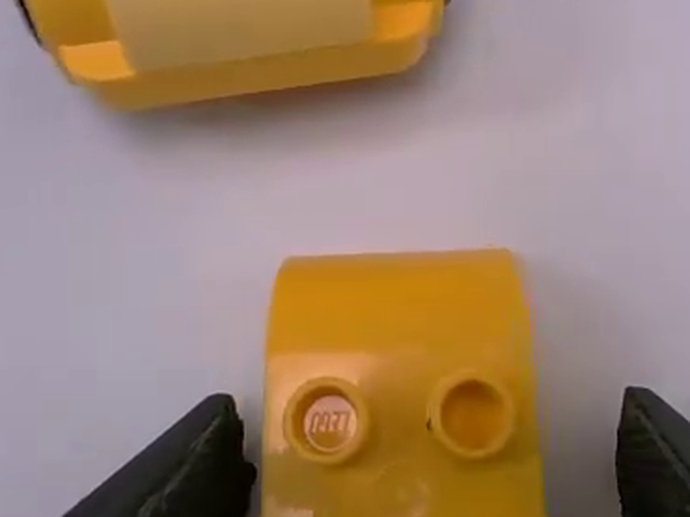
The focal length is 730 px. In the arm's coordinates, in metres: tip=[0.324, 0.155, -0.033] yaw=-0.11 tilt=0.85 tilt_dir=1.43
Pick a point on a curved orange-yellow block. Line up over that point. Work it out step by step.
Curved orange-yellow block: at (403, 458)
Where the gripper would land: (432, 433)
Gap right in the image: about -0.004 m
Gap up in the image: about -0.003 m
Image right, in the arm's axes = (cos(yaw), sin(yaw)) = (cos(-0.11), sin(-0.11)) = (0.994, -0.110)
Image up, in the arm's axes = (-sin(yaw), cos(yaw)) = (0.110, 0.994)
Move = gap right * image right + gap up * image up = -0.004 * (0.994, -0.110) + (-0.003) * (0.110, 0.994) = (-0.004, -0.003) m
New position = tip + move = (0.324, 0.155) + (-0.004, -0.003) = (0.320, 0.152) m
Length of the move = sqrt((-0.004)^2 + (-0.003)^2) = 0.005 m
Lined up already (within 0.02 m)? 0.005 < 0.02, so yes
